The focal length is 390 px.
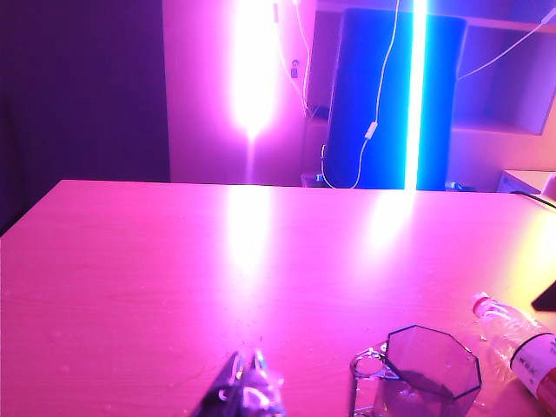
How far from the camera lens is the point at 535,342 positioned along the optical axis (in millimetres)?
428

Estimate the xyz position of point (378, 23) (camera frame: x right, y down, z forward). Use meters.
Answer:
(0.294, -0.590, 1.253)

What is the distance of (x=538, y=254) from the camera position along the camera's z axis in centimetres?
72.8

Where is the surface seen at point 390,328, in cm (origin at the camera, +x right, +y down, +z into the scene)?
(13.7, 15.6, 51.7)

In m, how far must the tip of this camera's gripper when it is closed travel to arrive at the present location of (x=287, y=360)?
0.384

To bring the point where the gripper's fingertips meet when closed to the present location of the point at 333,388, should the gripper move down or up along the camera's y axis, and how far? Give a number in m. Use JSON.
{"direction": "down", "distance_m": 0.154}

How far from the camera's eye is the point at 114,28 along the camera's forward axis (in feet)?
5.167

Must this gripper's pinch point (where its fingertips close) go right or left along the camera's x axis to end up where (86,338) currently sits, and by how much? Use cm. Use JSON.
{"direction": "left", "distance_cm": 22.3}

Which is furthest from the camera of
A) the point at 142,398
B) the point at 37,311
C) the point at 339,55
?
the point at 339,55

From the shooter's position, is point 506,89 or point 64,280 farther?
point 506,89

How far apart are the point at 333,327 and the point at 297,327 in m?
0.047

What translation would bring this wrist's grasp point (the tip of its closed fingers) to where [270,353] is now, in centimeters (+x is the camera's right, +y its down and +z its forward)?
(-0.8, 13.1, 36.9)

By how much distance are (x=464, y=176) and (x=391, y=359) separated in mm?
1489

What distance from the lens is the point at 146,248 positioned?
649 millimetres

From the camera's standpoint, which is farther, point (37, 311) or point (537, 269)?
point (537, 269)

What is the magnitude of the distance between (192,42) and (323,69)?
1.526ft

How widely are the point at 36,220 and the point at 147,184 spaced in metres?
0.236

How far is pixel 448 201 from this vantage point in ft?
3.043

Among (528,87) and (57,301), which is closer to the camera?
(57,301)

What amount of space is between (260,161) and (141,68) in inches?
25.46

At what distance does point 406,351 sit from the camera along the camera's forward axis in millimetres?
350

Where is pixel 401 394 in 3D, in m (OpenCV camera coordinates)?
(0.094, 0.149, 0.319)

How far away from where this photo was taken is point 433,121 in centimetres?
130.7

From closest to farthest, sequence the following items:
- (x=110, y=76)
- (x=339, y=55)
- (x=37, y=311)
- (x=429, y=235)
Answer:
(x=37, y=311) → (x=429, y=235) → (x=339, y=55) → (x=110, y=76)

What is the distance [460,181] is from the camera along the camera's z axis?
1653 mm

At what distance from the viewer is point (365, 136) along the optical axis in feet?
4.451

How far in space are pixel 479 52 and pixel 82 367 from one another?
5.426 feet
